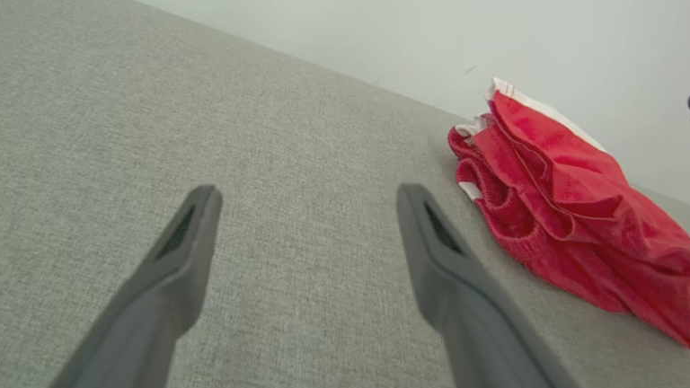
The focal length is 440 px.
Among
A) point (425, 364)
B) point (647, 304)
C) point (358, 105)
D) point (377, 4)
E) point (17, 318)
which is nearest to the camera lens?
point (17, 318)

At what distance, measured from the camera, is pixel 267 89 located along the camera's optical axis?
328mm

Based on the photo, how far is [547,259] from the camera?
0.904ft

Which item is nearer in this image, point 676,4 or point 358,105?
point 358,105

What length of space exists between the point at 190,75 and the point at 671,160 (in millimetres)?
817

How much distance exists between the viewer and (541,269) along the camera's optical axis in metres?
0.279

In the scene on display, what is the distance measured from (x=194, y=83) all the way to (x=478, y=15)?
45.4 centimetres

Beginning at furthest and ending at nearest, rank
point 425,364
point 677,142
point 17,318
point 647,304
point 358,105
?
point 677,142, point 358,105, point 647,304, point 425,364, point 17,318

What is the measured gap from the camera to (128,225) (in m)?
0.194

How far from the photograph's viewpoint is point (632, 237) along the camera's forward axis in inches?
9.91

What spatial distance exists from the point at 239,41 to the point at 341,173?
0.629ft

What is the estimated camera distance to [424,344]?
0.219 meters

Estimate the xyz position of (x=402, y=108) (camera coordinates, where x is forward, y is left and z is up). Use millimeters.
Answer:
(398, -51, 78)

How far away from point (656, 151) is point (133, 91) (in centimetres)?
82.3

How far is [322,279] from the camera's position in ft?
0.715

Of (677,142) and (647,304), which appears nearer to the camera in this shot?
(647,304)

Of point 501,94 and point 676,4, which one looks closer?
point 501,94

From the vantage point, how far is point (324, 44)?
0.612 metres

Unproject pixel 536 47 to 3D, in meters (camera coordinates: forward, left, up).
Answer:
(0.636, -0.274, 0.211)

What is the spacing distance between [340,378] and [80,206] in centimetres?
13.6

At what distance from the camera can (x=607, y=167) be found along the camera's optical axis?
309 mm

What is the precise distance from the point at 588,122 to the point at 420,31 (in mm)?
318

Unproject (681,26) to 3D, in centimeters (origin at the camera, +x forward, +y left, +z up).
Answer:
(62.9, -47.5, 23.6)
